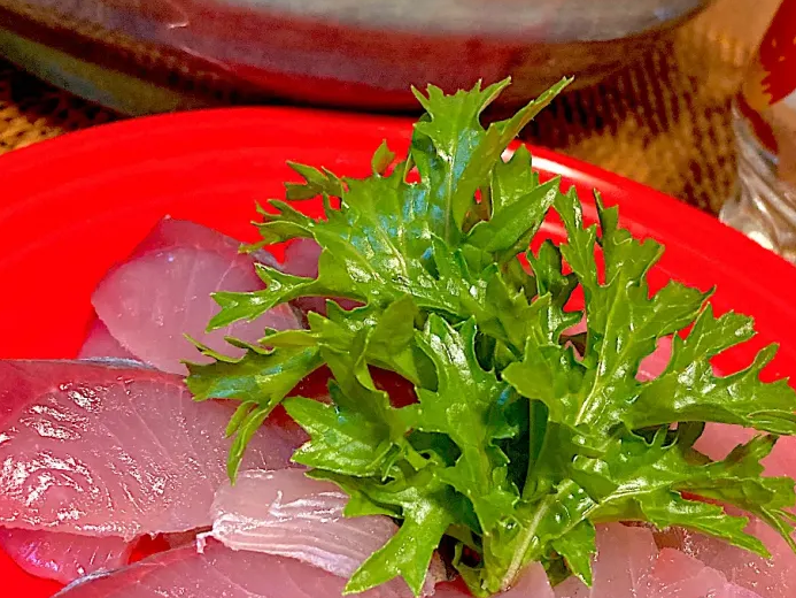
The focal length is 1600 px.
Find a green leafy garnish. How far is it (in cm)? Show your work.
Position in the image: (497, 361)
Endpoints: (264, 242), (793, 520)
Size in the image = sqrt((793 - 264)**2 + (520 - 242)**2) = 598 px
True size ~ 7.6 cm
Distance = focal length * true size / size in the image = 1600 * 7.6 / 598 = 20.3 cm
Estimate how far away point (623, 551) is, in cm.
20.3
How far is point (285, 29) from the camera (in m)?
0.242
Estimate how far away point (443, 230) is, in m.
0.213
